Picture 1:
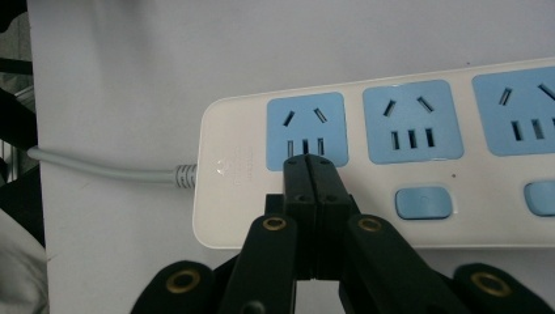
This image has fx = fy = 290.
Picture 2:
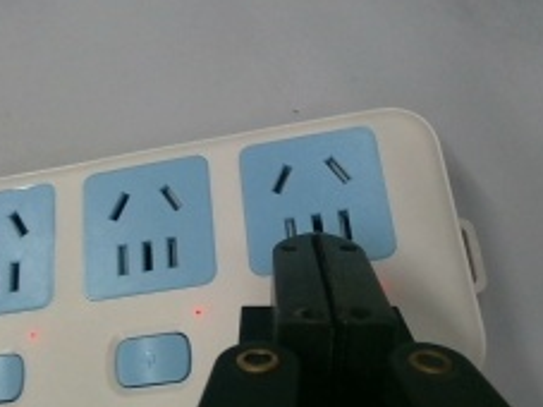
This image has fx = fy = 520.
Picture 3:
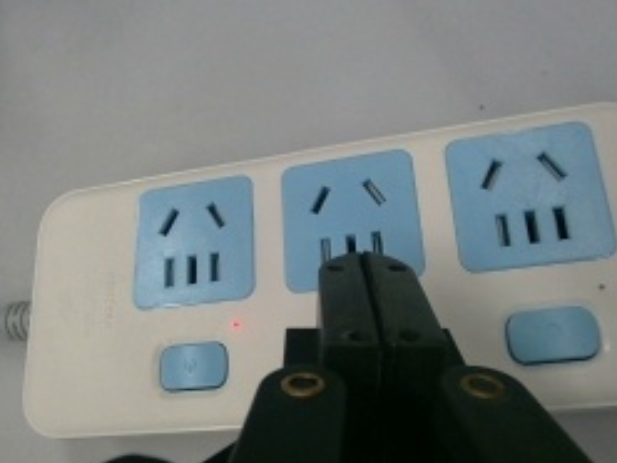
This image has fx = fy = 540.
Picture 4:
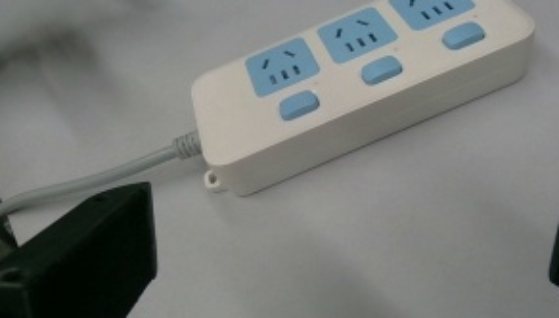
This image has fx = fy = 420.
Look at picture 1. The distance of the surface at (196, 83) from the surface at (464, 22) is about 0.16 m.
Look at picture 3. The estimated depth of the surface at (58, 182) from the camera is 0.20 m.
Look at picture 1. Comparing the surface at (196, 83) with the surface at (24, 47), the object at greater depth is the surface at (24, 47).
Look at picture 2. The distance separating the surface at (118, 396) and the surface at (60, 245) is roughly 0.04 m.
